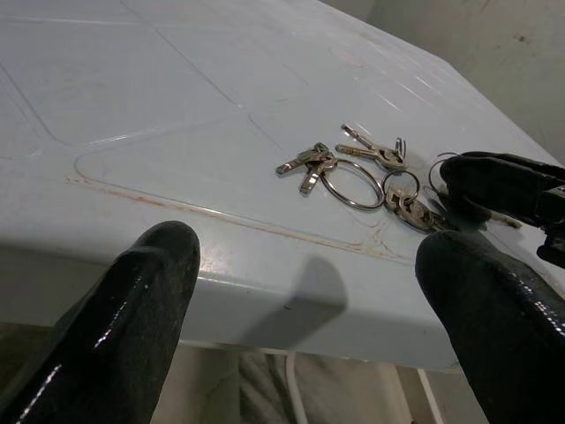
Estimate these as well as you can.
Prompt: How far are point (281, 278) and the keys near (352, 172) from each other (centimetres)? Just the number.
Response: 11.0

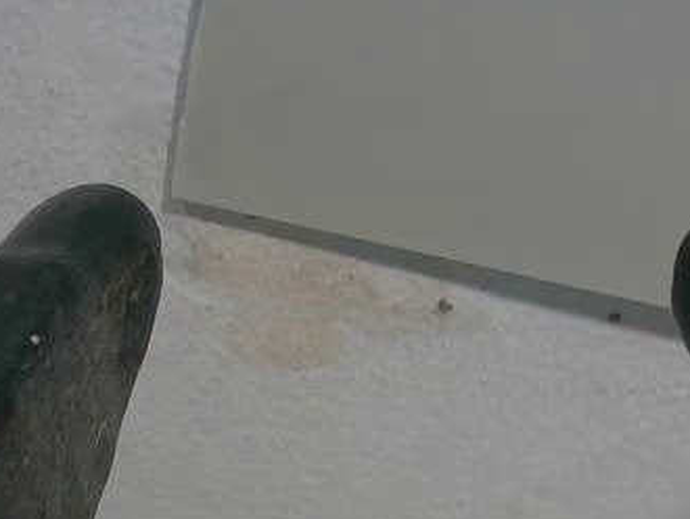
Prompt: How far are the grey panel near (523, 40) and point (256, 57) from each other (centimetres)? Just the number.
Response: 7.4

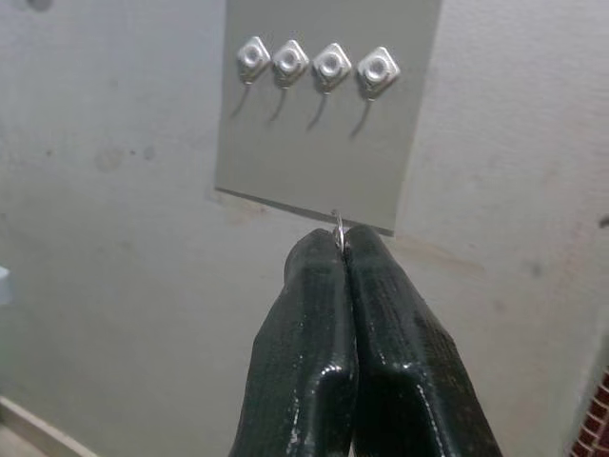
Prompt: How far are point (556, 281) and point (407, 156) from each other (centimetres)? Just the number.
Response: 23.2

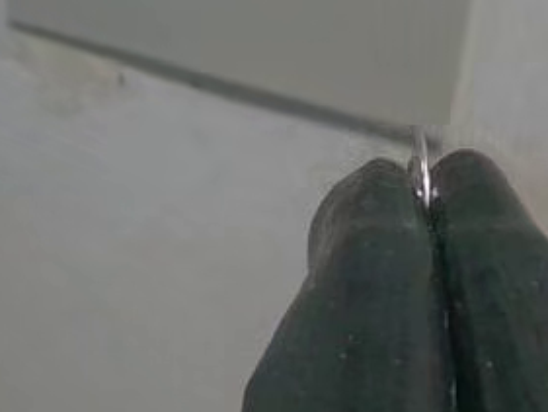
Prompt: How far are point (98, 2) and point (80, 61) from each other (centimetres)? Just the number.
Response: 4.1

